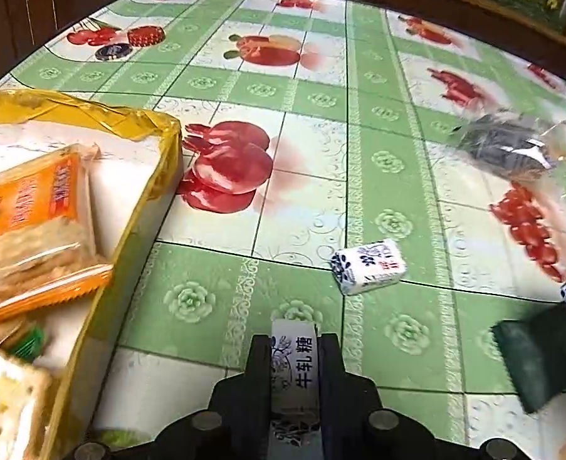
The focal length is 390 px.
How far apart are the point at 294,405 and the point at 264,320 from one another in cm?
6.9

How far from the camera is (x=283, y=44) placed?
0.37 meters

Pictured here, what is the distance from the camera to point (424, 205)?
0.754 ft

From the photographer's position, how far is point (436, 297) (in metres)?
0.18

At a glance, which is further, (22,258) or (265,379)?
(22,258)

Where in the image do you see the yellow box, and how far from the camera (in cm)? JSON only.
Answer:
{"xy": [162, 160], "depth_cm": 17.3}

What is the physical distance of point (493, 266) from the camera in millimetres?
204

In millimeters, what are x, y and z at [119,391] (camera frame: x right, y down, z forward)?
(-66, 64, 136)

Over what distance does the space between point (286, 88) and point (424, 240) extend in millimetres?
172

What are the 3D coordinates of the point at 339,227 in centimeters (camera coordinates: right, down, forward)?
(3.1, -0.1, 20.9)

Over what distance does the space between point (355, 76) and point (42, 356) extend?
32.9 cm

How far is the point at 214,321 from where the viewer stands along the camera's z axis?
0.534ft

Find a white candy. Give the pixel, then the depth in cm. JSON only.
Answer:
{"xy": [293, 374], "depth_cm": 10.5}

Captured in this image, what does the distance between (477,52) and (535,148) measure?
1.089 ft

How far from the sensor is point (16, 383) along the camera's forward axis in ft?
0.33

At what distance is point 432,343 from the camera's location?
16.7cm

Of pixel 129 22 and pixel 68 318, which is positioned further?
pixel 129 22

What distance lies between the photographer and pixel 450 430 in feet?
0.46

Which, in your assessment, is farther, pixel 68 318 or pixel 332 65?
pixel 332 65
